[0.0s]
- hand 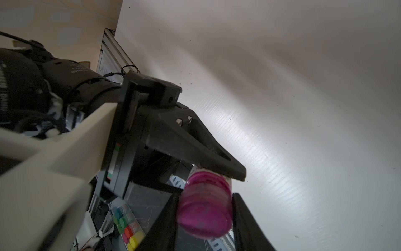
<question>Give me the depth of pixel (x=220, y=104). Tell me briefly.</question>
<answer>About 26 cm.</answer>
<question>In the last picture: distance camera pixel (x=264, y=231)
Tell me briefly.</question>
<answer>Looks like 25 cm.</answer>
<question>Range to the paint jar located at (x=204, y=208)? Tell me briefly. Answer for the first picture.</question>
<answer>About 8 cm.</answer>
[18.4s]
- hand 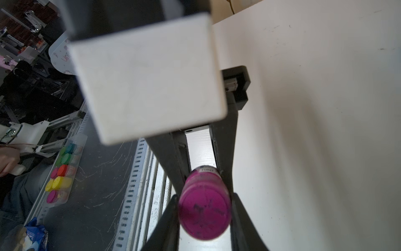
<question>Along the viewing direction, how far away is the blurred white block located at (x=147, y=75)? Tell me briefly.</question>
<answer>4 cm.</answer>
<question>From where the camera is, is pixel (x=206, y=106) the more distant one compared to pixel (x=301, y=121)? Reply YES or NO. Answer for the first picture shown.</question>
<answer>YES</answer>
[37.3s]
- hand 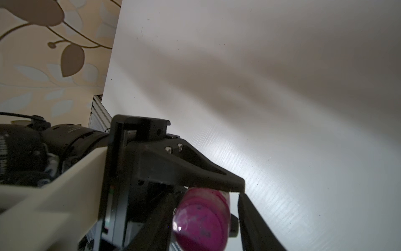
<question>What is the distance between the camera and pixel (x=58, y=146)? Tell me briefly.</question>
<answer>Roughly 13 cm from the viewpoint.</answer>
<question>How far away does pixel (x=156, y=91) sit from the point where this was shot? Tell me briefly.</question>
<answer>Approximately 34 cm.</answer>
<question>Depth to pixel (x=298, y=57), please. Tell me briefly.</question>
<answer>18 cm or so.</answer>
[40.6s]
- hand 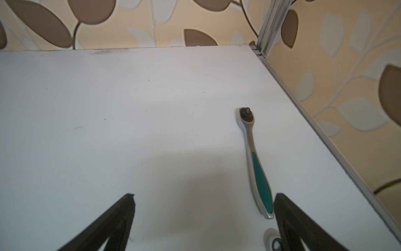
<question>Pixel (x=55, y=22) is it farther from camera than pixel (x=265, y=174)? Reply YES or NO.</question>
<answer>YES</answer>
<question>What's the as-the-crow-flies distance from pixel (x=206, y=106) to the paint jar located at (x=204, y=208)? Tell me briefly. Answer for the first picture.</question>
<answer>About 22 cm apart.</answer>
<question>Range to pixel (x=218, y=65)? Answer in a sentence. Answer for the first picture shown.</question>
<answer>It's roughly 26 cm from the lens.</answer>
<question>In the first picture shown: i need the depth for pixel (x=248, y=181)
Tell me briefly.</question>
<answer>Close to 25 cm.</answer>
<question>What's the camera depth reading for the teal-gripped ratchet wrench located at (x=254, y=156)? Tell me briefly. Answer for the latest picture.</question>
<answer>Approximately 22 cm.</answer>
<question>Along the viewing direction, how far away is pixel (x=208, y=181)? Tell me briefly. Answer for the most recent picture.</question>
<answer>20 cm from the camera.</answer>
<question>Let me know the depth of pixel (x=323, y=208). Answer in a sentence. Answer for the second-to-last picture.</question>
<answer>That's 17 cm.</answer>
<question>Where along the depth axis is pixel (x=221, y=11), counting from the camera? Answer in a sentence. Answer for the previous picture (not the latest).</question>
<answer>Its depth is about 24 cm.</answer>
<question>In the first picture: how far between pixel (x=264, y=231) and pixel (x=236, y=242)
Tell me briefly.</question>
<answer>approx 22 cm</answer>
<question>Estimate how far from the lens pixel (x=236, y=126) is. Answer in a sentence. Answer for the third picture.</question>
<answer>That's 23 cm.</answer>
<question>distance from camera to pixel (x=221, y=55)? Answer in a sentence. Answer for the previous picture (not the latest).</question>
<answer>It's 24 cm away.</answer>
